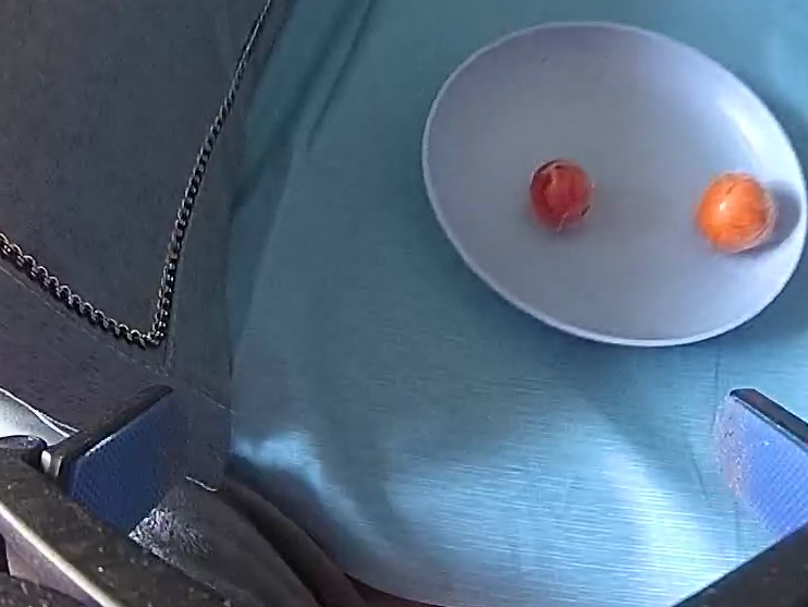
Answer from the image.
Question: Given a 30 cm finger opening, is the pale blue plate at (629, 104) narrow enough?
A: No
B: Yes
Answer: B

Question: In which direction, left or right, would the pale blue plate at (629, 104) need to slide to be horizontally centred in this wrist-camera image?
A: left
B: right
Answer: A

